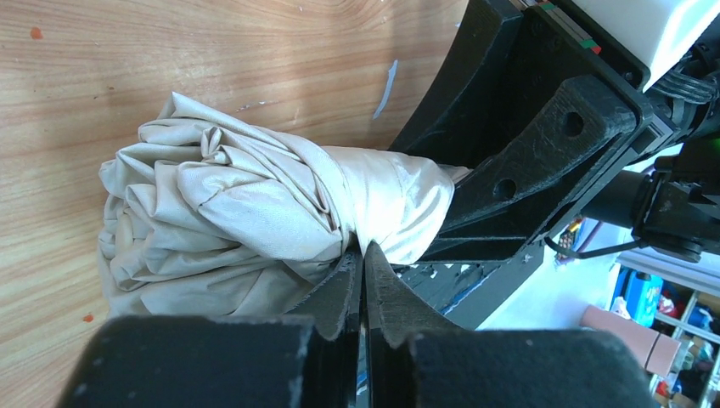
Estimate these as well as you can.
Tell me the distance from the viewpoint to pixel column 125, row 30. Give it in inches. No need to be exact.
5 inches.
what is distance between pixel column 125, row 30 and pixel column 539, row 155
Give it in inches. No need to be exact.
About 6 inches apart.
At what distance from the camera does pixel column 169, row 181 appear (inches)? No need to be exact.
4 inches, roughly.
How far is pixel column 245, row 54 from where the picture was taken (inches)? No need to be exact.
Around 6 inches.
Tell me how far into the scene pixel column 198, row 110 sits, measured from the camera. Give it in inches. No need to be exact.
That's 4 inches.
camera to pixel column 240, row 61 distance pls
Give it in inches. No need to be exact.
6 inches, roughly.
